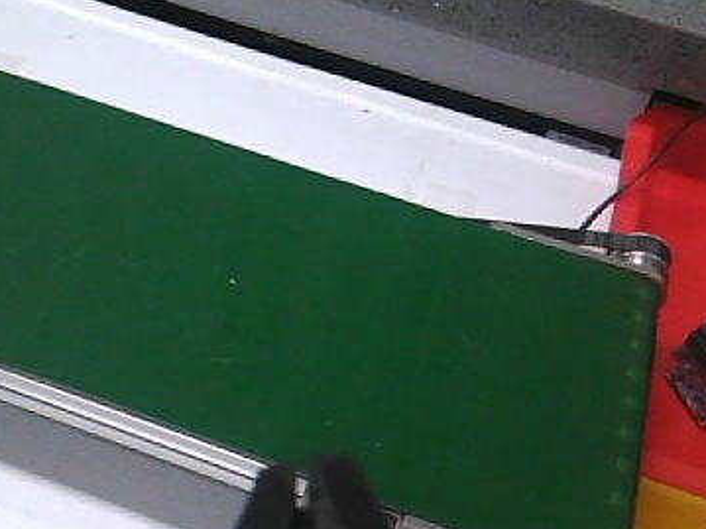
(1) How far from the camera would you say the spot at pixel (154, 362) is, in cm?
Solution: About 35.4 centimetres.
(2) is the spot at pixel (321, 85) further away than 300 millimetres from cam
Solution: yes
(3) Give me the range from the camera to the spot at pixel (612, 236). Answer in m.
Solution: Somewhere near 0.436 metres.
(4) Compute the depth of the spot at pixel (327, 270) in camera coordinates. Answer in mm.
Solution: Its depth is about 397 millimetres.
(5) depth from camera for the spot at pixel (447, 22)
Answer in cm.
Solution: 54.8 centimetres.
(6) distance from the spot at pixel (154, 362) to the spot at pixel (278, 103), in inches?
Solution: roughly 10.2 inches
